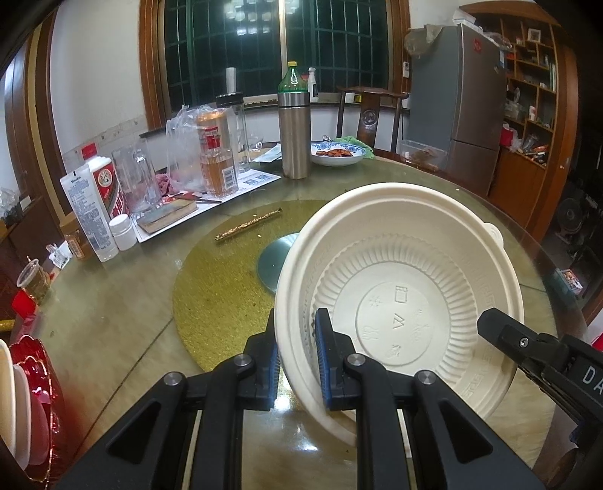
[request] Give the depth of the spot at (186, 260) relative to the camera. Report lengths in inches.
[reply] The depth is 11.2in.
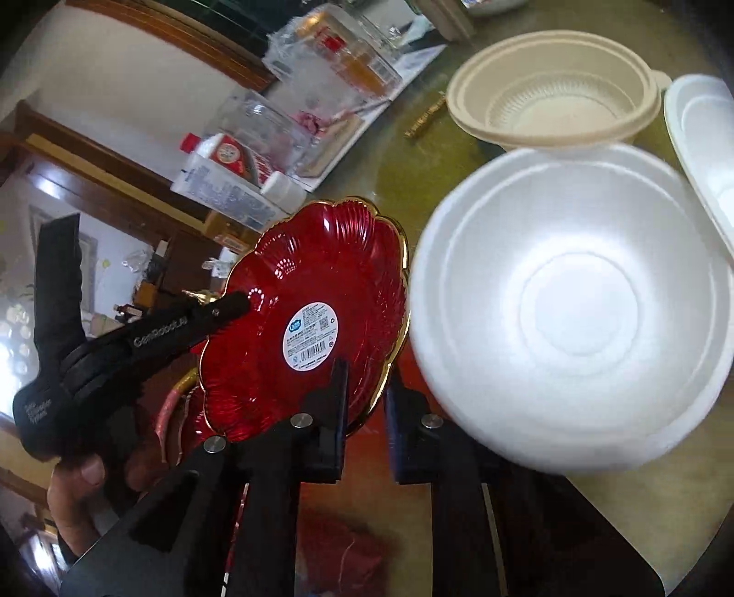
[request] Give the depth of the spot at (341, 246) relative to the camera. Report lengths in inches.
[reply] The depth is 6.7in.
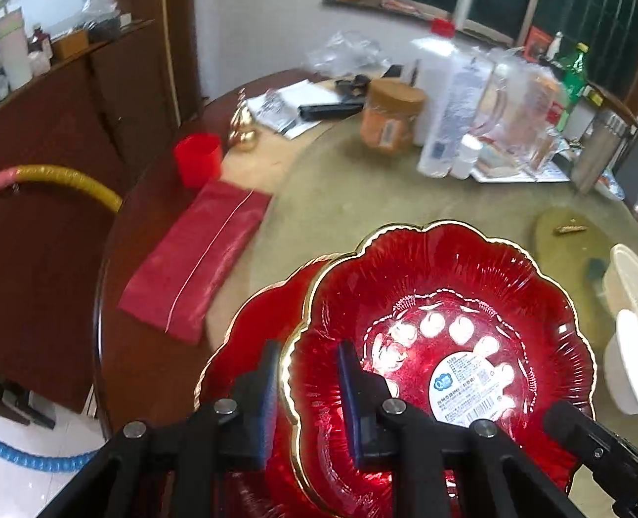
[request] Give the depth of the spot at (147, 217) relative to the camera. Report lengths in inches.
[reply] The depth is 11.6in.
